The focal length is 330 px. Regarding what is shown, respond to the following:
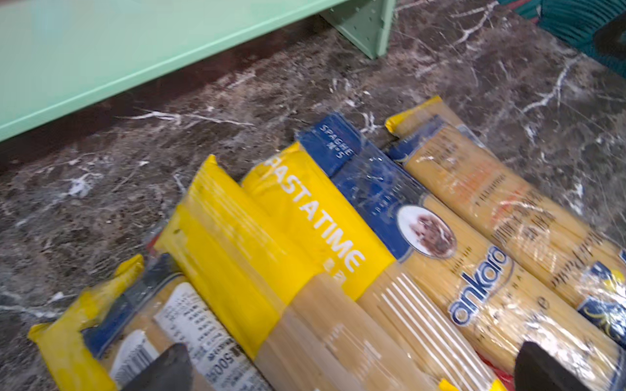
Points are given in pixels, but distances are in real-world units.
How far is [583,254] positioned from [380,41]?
346 mm

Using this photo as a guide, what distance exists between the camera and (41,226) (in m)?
0.36

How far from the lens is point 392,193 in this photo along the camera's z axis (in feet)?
0.98

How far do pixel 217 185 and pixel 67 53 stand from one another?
166 mm

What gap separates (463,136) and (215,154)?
0.29m

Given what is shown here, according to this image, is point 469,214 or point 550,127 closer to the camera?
point 469,214

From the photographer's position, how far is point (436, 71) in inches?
18.55

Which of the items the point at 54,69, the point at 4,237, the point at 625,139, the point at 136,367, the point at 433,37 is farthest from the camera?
the point at 433,37

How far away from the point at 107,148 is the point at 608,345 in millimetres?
515

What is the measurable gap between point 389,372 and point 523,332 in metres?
0.12

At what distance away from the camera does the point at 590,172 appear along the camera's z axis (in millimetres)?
376

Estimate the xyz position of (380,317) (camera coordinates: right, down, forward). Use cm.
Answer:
(5.2, 8.4, 24.9)

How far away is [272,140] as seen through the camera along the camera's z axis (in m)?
0.41

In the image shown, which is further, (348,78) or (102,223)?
(348,78)

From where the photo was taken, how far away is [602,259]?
258 millimetres

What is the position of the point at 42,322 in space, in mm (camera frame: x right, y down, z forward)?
(-224, 98, 313)

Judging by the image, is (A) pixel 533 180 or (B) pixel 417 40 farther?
(B) pixel 417 40

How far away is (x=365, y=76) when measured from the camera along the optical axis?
46.8 centimetres

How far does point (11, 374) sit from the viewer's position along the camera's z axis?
30.2 centimetres

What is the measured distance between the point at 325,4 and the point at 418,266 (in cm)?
27.2

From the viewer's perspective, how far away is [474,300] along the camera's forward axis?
0.827 ft

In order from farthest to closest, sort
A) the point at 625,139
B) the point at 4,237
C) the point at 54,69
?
the point at 625,139 → the point at 4,237 → the point at 54,69

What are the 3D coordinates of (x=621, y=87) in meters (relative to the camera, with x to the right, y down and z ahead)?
(0.477, -0.155, 0.446)
